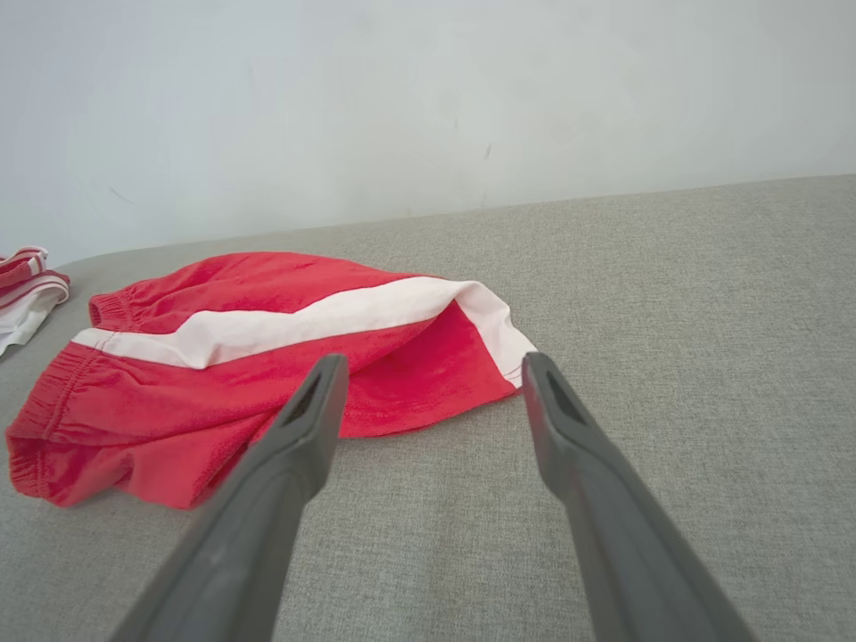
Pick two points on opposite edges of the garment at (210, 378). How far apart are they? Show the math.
Physical size ≈ 26.5 cm
Opposite edges: (8, 446), (484, 288)
Apparent size = √((484 - 8)² + (446 - 288)²) = 502 px
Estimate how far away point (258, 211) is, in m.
0.628
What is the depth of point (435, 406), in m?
0.221
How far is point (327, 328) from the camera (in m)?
0.223
